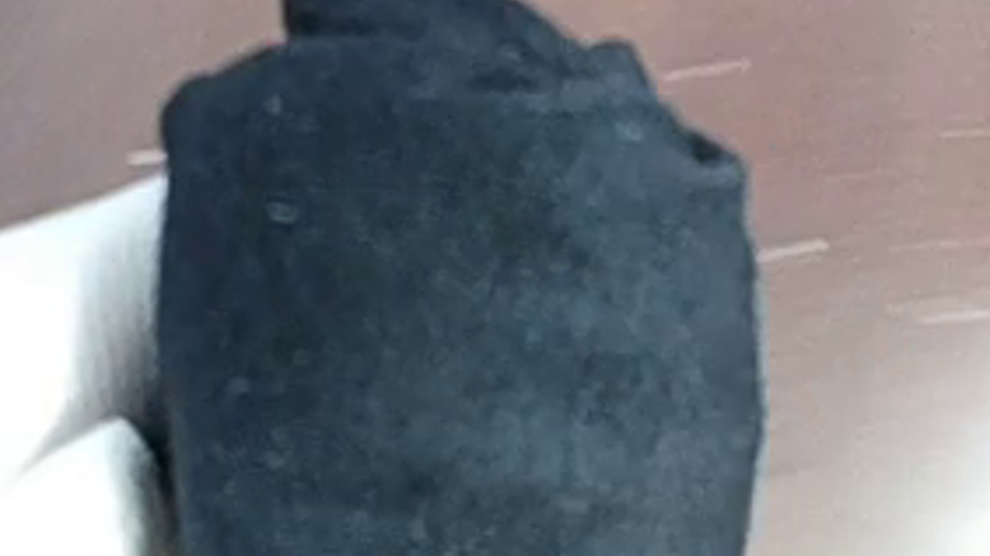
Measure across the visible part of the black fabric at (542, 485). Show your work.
Real size: about 4.1 cm
Endpoints: (179, 506), (748, 474)
Size in pixels = sqrt((748 - 179)^2 + (506 - 474)^2) = 570 px
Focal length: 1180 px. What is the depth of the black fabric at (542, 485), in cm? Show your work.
Distance from the camera = focal length * real size / size in pixels = 1180 * 4.1 / 570 = 8.5 cm
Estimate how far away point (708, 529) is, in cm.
7.9
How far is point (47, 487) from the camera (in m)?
0.086
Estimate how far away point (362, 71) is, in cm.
8.5
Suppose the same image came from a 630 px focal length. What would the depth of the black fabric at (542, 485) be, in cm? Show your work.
Distance from the camera = focal length * real size / size in pixels = 630 * 4.1 / 570 = 4.5 cm
